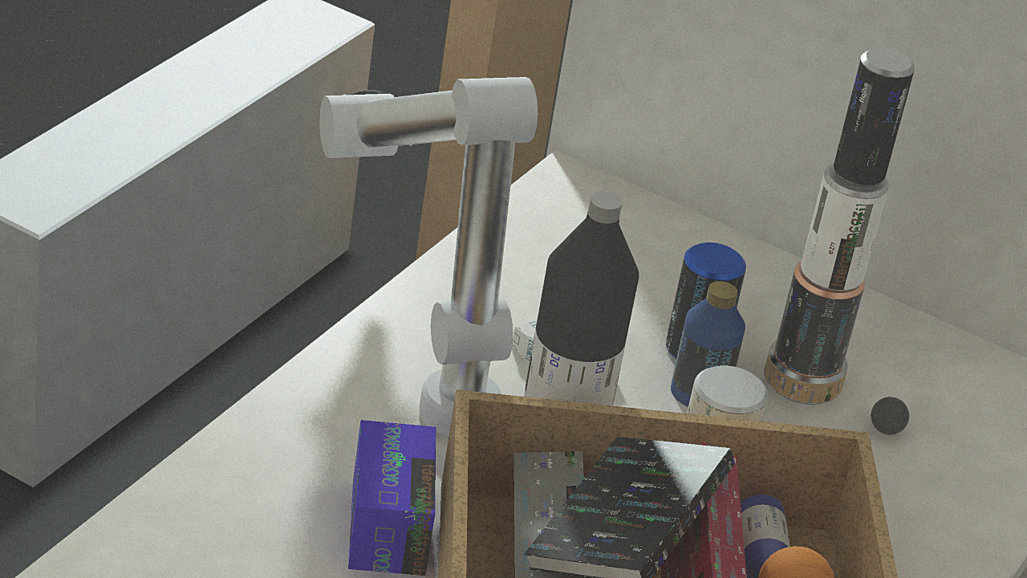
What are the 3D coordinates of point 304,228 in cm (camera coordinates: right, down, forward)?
(-32.5, -9.4, 370.4)

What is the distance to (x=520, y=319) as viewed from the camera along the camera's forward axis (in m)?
2.566

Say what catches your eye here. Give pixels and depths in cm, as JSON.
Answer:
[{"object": "can", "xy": [873, 116], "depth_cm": 231.9}]

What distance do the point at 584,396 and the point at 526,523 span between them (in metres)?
0.161

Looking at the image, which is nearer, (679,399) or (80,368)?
(679,399)

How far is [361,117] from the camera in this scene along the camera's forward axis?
2337 millimetres

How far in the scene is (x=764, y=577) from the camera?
216.3 cm

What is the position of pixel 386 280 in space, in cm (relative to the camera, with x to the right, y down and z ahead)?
(-20.4, -1.4, 382.3)

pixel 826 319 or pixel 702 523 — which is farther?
pixel 826 319

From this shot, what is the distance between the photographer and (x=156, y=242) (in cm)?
332.5

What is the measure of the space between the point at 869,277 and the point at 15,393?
1.213 m

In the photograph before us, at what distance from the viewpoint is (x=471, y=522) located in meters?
2.283

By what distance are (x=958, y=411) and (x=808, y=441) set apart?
0.323 meters

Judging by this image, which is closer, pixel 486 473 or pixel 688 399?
pixel 486 473

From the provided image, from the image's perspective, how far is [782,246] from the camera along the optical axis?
9.003ft

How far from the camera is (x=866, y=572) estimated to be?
219.0cm

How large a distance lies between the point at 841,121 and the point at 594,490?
64.7 centimetres

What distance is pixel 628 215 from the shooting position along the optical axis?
108.67 inches
